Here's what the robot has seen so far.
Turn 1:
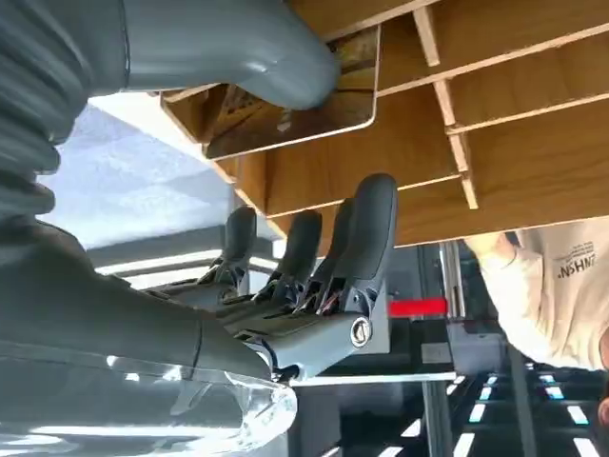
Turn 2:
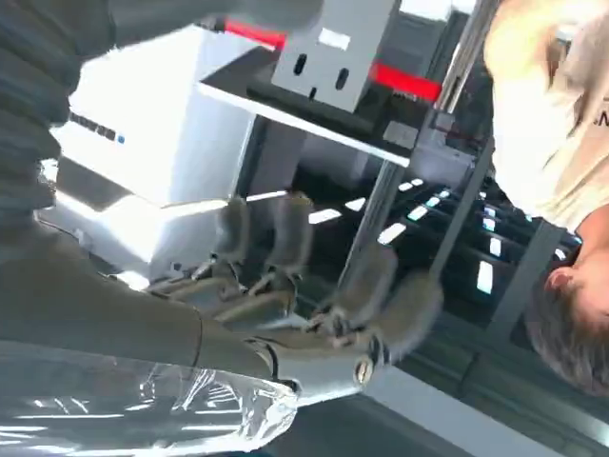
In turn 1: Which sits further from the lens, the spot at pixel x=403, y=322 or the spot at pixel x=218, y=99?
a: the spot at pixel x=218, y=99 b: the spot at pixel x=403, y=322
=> b
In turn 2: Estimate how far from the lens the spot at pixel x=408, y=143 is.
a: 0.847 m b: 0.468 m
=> a
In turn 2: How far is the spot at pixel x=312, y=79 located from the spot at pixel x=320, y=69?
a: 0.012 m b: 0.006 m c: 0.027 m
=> c
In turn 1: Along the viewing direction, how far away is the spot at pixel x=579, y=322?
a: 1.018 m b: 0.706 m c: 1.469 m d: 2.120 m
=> b
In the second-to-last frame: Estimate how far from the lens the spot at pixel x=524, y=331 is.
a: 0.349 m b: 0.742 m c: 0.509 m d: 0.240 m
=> b
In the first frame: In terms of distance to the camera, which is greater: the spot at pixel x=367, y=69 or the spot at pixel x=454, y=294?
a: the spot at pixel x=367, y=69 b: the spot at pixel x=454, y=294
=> b
